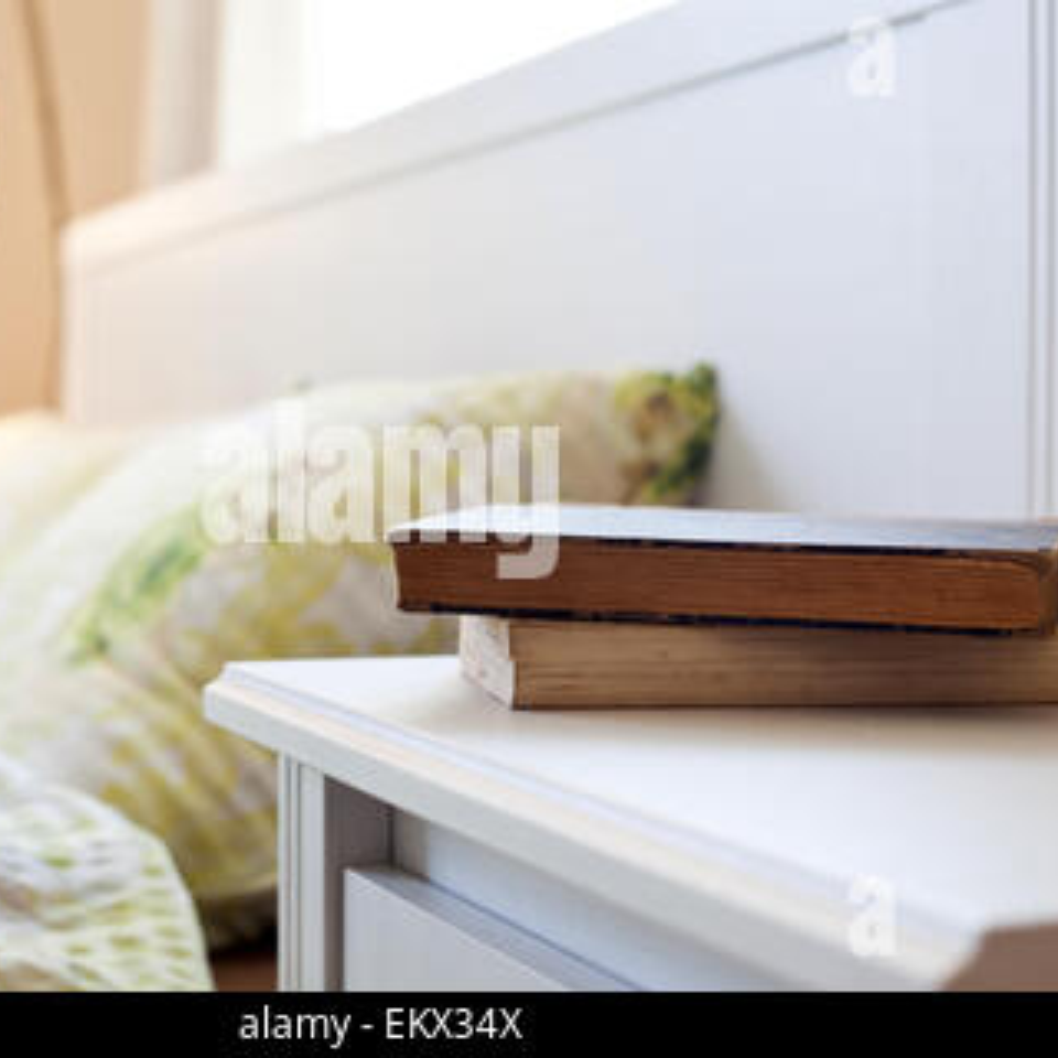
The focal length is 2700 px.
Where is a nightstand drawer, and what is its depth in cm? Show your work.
Location: (444, 943)
Edge pixels: (345, 917), (626, 986)
Size in pixels = sqrt((626 - 345)^2 + (986 - 917)^2) = 289 px
Real size ≈ 10.3 cm
Depth = focal length * real size / size in pixels = 2700 * 10.3 / 289 = 96.2 cm
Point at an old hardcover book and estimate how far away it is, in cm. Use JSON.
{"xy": [735, 567], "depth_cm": 95.1}
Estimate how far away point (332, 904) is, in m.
1.014
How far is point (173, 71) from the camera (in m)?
2.582
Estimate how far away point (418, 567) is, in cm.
96.7
